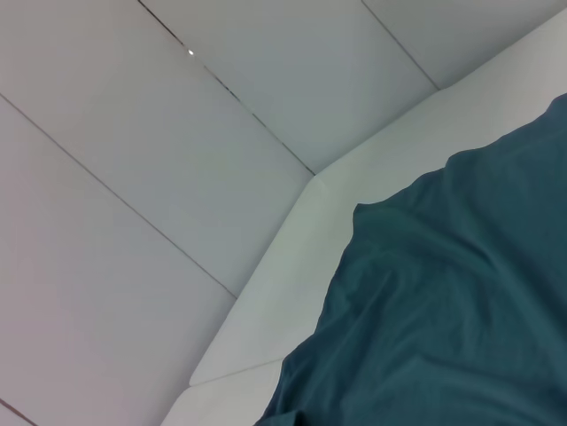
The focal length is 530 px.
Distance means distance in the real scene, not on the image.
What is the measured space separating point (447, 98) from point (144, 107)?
588 mm

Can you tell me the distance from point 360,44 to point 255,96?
292 mm

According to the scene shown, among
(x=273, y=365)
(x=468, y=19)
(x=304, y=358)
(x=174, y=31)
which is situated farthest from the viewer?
(x=174, y=31)

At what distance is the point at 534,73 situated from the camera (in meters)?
0.729

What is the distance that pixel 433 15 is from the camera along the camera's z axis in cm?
90.4

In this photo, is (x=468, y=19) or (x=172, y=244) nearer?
(x=468, y=19)

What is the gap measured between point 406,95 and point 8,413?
0.863m

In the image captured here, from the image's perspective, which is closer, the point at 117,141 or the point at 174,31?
the point at 117,141

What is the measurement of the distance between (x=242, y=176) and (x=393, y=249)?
0.580m

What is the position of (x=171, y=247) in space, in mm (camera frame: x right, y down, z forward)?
(-226, 61, 1036)

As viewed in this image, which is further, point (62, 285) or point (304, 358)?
point (62, 285)

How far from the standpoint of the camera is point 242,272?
3.633ft

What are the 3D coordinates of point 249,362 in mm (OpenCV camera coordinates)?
(-57, 215, 787)

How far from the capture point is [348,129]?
3.760 ft

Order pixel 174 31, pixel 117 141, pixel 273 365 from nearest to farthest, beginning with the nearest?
pixel 273 365, pixel 117 141, pixel 174 31

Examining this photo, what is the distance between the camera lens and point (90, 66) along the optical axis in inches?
41.35

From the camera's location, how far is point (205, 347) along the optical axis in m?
1.014

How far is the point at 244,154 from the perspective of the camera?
119.7cm

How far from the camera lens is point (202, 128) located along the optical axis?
1155mm

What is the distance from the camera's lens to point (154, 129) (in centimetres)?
109.1

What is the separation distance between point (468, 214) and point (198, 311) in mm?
613

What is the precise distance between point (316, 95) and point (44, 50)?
0.527 meters

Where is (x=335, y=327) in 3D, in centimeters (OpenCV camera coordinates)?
(5.5, 13.2, 63.0)
